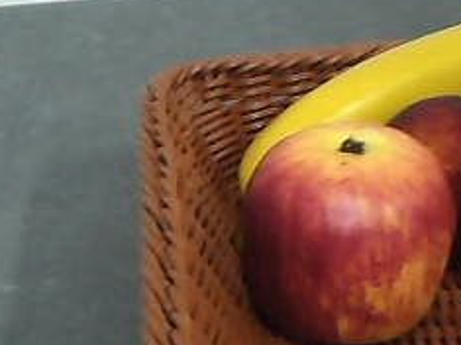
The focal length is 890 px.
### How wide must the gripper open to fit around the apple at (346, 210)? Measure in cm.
6.6 centimeters

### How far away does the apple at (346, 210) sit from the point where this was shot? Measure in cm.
27.5 centimeters

